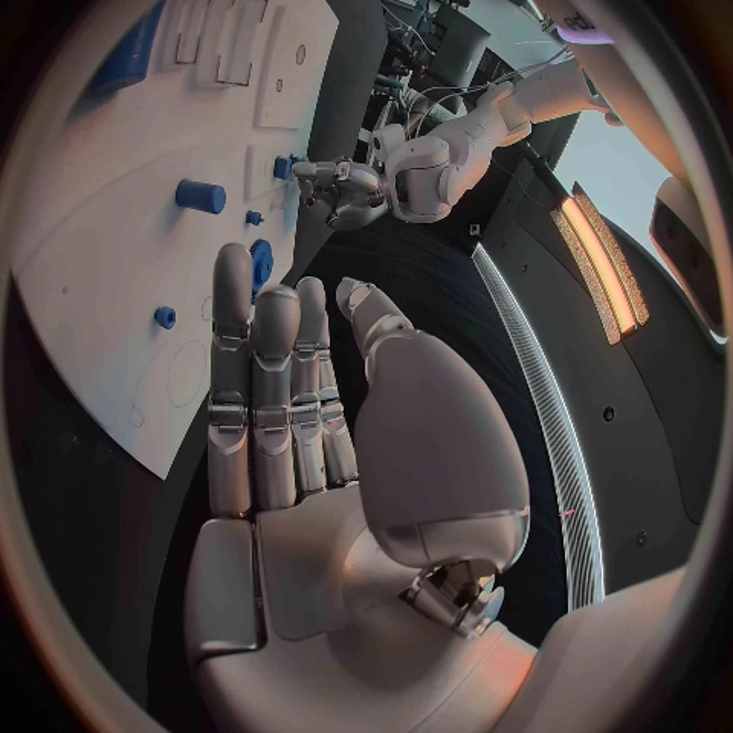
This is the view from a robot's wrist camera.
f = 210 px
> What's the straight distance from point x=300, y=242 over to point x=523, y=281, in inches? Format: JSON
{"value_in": 96.2}
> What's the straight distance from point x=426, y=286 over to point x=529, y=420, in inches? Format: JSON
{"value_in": 50.2}
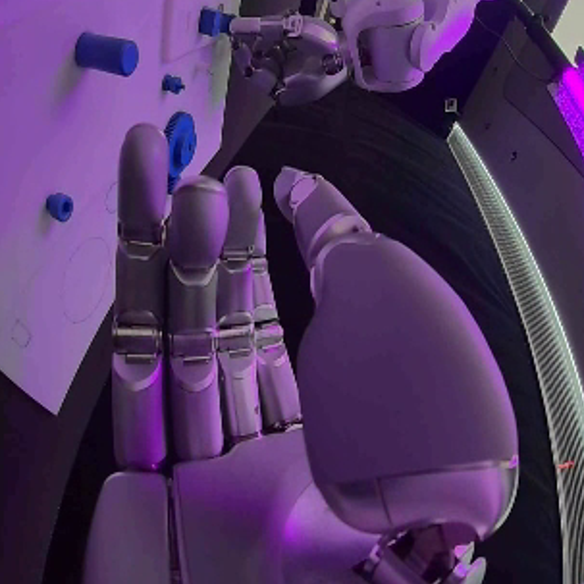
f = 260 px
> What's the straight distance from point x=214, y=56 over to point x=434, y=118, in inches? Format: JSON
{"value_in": 128.3}
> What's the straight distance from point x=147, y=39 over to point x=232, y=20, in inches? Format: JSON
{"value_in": 4.5}
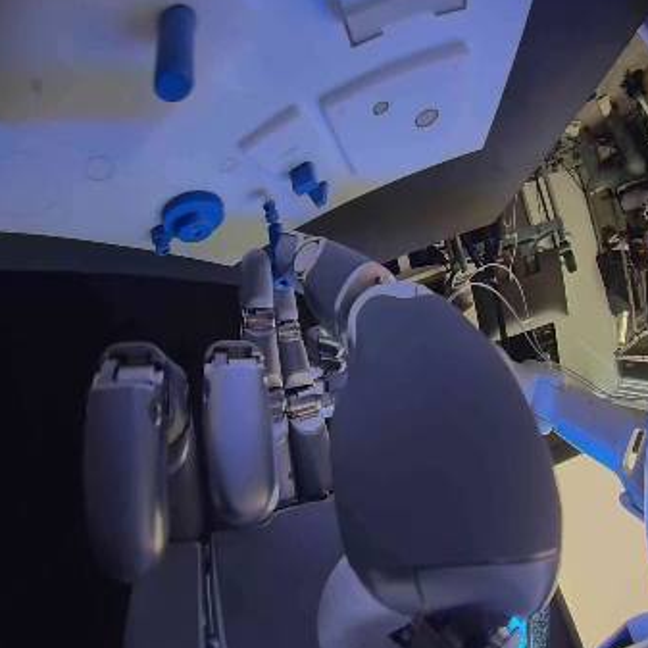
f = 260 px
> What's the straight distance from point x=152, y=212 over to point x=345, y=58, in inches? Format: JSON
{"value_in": 7.6}
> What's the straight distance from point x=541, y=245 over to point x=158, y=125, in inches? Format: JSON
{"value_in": 73.0}
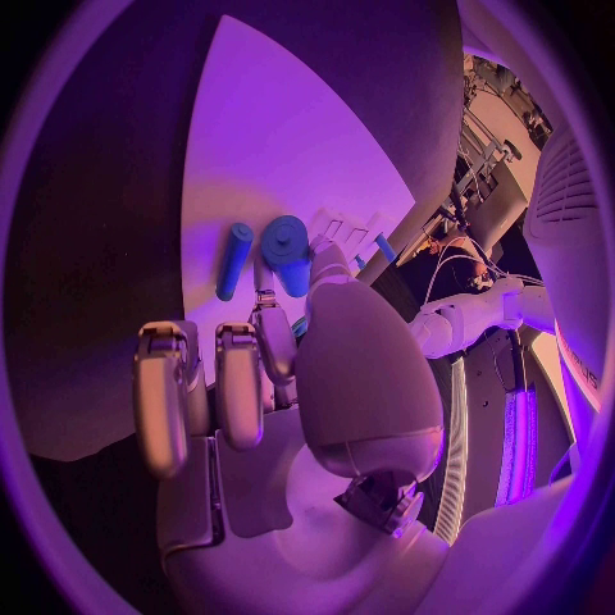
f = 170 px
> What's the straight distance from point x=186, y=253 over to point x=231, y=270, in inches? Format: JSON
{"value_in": 1.2}
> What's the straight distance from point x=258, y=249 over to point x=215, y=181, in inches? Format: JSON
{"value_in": 2.2}
